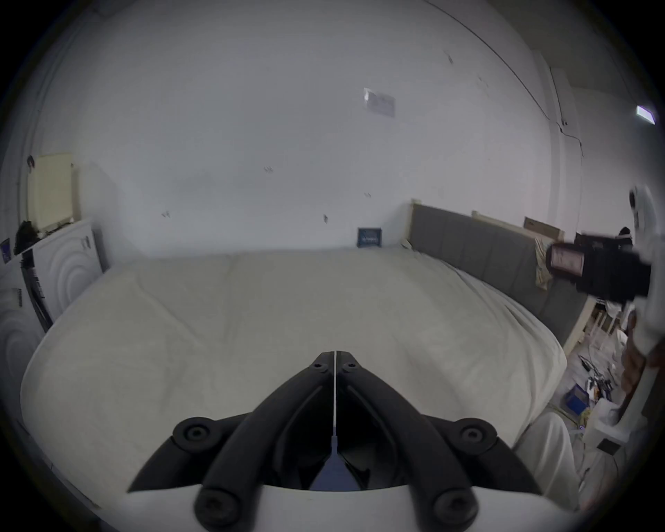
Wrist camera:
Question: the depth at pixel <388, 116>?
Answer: 40 inches

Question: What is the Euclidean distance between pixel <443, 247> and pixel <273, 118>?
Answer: 47 inches

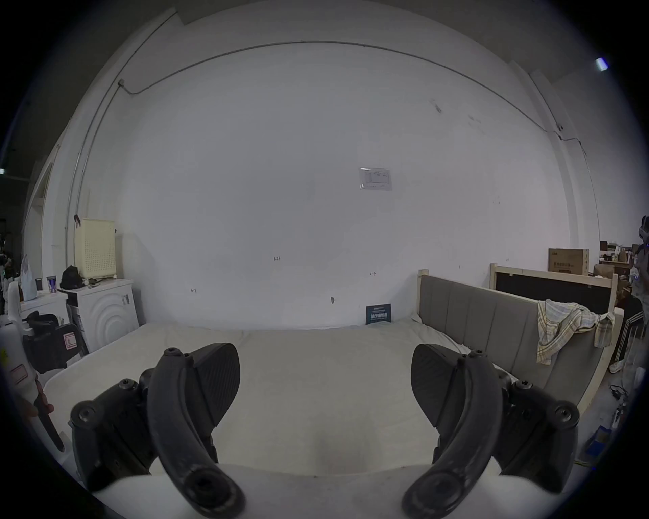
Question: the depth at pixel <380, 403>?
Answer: 19 inches

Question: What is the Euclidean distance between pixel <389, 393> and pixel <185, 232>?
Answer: 59 inches

